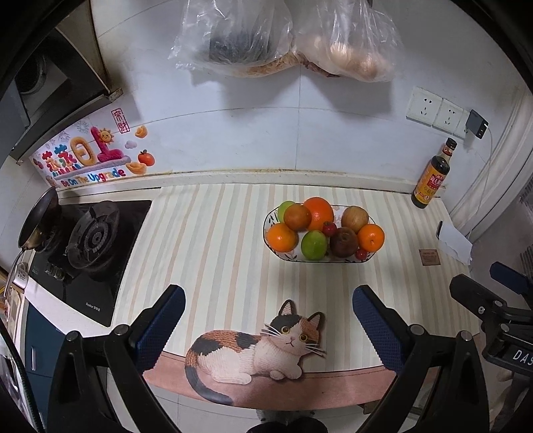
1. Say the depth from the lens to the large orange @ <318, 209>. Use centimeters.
43.2 centimeters
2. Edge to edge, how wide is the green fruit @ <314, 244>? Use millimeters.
56 millimeters
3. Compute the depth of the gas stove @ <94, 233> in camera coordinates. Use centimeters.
48.9 centimeters
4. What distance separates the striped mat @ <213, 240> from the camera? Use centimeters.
48.6 centimeters
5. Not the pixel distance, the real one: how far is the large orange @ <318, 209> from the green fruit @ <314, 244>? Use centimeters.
8.1 centimeters
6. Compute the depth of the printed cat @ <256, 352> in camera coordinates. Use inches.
13.4 inches
